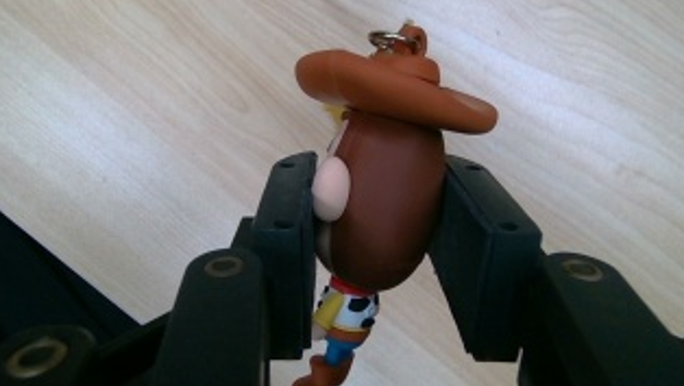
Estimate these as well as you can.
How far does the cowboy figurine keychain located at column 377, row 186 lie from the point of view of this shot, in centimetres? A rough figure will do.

In camera coordinates, the cowboy figurine keychain located at column 377, row 186 has a depth of 9 cm.

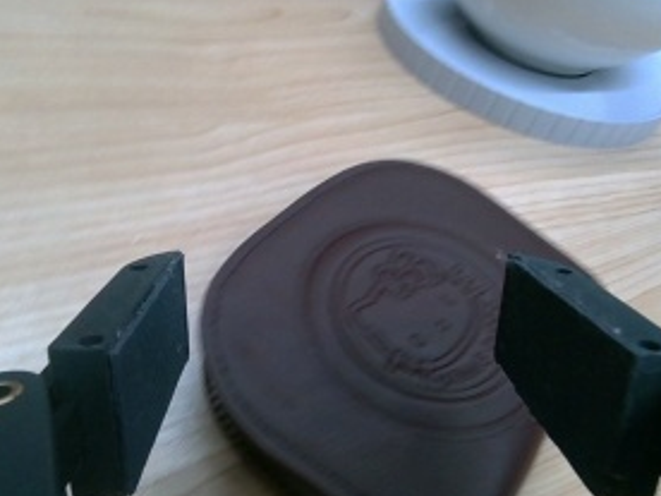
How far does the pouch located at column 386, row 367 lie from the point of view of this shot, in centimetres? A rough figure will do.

In camera coordinates, the pouch located at column 386, row 367 has a depth of 12 cm.

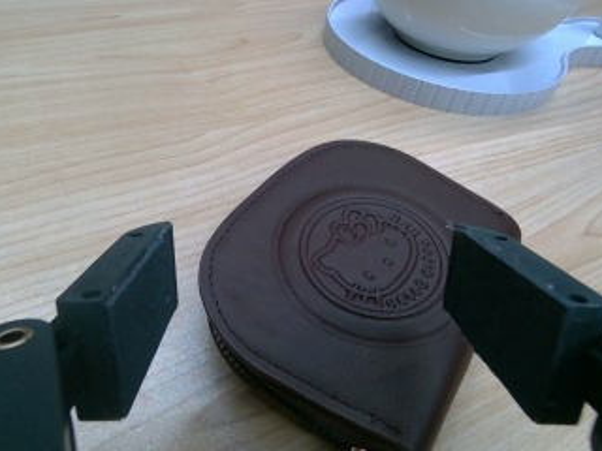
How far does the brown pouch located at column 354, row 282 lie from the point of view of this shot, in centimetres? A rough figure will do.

In camera coordinates, the brown pouch located at column 354, row 282 has a depth of 13 cm.

